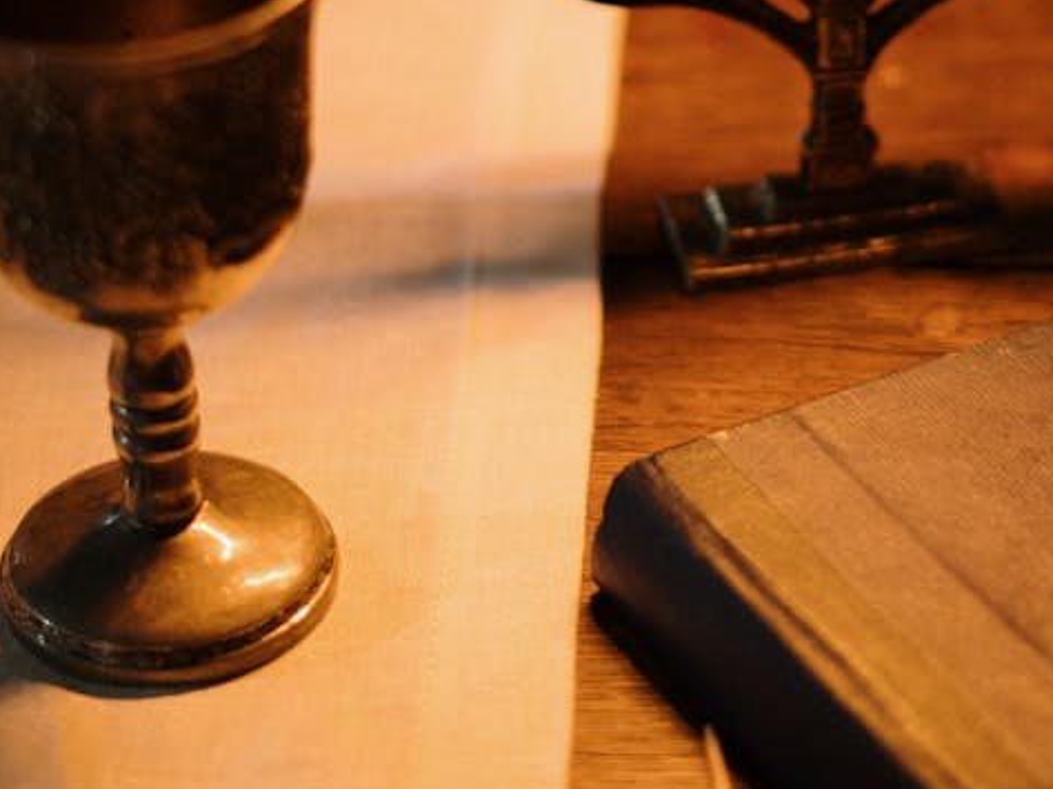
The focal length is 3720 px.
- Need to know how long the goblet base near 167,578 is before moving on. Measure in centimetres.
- 6.0cm
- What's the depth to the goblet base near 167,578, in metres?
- 0.666m
